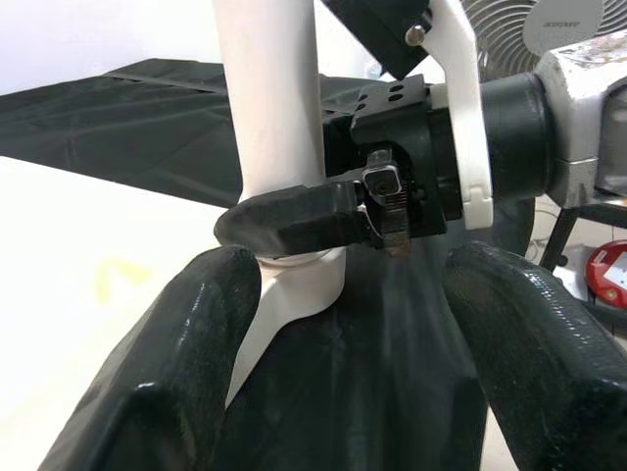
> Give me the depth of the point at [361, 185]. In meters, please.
0.137
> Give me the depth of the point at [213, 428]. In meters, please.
0.069
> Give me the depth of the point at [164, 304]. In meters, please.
0.069
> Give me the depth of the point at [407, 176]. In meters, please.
0.139
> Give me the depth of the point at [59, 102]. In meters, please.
0.536
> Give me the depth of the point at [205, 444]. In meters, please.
0.065
